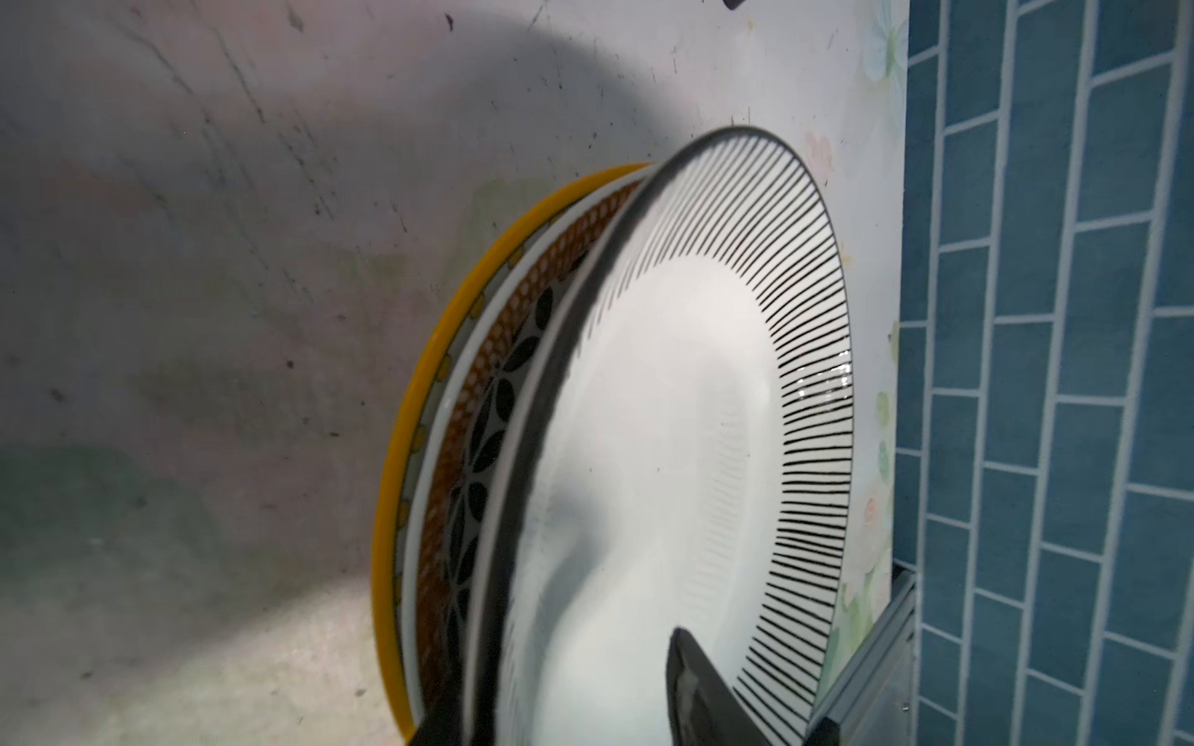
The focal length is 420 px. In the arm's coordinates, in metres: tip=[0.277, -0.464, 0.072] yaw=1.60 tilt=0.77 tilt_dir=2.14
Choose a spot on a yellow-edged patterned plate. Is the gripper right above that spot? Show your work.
Yellow-edged patterned plate: at (413, 413)
Where the gripper would land: (477, 550)
Offset right in the image ≈ -0.031 m
Offset up in the image ≈ 0.049 m
Image right, in the arm's axes = (cos(yaw), sin(yaw)) = (cos(1.60), sin(1.60)) = (-0.029, 1.000)
Image up, in the arm's axes = (-sin(yaw), cos(yaw)) = (-1.000, -0.029)
Move = offset right × image right + offset up × image up = -0.031 × (-0.029, 1.000) + 0.049 × (-1.000, -0.029) = (-0.048, -0.032) m
Goal = tip + move = (0.277, -0.464) + (-0.048, -0.032) = (0.229, -0.496) m
Distance to move = √((-0.048)² + (-0.032)²) = 0.058 m
Lined up (within 0.02 m)? 0.058 ≥ 0.02, so no
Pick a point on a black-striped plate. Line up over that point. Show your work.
Black-striped plate: at (678, 419)
Where the gripper would land: (477, 550)
Offset right in the image ≈ 0.060 m
Offset up in the image ≈ 0.037 m
Image right, in the arm's axes = (cos(yaw), sin(yaw)) = (cos(1.60), sin(1.60)) = (-0.029, 1.000)
Image up, in the arm's axes = (-sin(yaw), cos(yaw)) = (-1.000, -0.029)
Move = offset right × image right + offset up × image up = 0.060 × (-0.029, 1.000) + 0.037 × (-1.000, -0.029) = (-0.039, 0.059) m
Goal = tip + move = (0.277, -0.464) + (-0.039, 0.059) = (0.238, -0.405) m
Distance to move = √((-0.039)² + 0.059²) = 0.071 m
Already lined up (within 0.02 m)? 0.071 ≥ 0.02, so no
